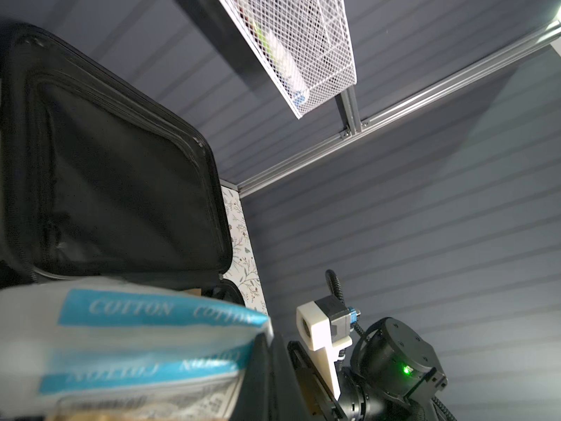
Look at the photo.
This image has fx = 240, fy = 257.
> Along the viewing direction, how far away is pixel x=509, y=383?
Approx. 57.3 cm
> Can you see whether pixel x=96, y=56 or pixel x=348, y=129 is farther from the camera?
Pixel x=348, y=129
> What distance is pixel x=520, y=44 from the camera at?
Approx. 62.7 cm
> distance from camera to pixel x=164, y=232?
Approx. 39.3 cm
